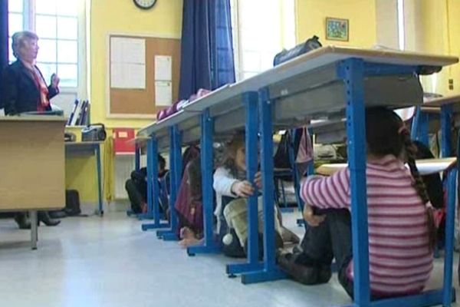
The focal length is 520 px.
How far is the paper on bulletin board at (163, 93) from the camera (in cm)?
537.9
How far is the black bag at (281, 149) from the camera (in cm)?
433.2
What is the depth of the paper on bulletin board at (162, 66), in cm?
539.1
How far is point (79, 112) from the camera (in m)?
5.105
